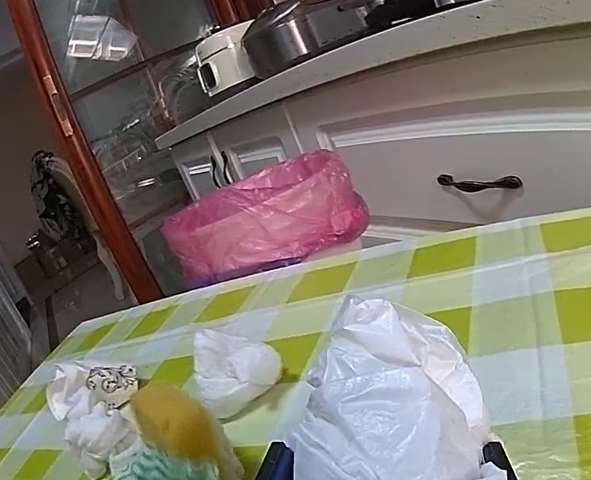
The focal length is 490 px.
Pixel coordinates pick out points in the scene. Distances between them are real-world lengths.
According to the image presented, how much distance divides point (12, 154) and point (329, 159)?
538.4 cm

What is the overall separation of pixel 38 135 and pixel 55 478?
5551 mm

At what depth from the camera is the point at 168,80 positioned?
1.657 metres

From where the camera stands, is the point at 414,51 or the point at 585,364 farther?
the point at 414,51

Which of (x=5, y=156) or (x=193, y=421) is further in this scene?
(x=5, y=156)

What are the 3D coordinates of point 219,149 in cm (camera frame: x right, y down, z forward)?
(-18.6, -22.1, 117.6)

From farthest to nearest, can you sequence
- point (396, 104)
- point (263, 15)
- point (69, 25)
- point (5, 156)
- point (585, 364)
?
point (5, 156) → point (69, 25) → point (263, 15) → point (396, 104) → point (585, 364)

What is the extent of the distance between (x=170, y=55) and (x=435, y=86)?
1.351 meters

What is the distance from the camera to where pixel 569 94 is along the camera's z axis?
0.411m

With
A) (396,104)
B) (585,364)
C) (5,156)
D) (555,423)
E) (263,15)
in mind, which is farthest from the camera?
(5,156)

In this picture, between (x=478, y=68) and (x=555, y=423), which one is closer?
(x=555, y=423)

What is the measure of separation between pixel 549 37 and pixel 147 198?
1.455m

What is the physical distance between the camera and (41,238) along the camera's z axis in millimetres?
5183

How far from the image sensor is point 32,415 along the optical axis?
0.473 m

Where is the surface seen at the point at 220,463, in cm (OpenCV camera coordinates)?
(-4.3, 11.5, 23.8)

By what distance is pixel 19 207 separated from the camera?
4916mm

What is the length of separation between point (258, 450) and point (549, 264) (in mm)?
236

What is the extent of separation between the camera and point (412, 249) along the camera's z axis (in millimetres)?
433

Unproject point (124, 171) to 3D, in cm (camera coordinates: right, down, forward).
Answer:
(-58.3, -24.6, 159.7)

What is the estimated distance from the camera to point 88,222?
108.46 inches

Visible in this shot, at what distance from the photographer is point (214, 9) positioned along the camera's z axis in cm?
167.0

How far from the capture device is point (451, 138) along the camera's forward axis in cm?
57.2

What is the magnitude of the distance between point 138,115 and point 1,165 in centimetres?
418.0
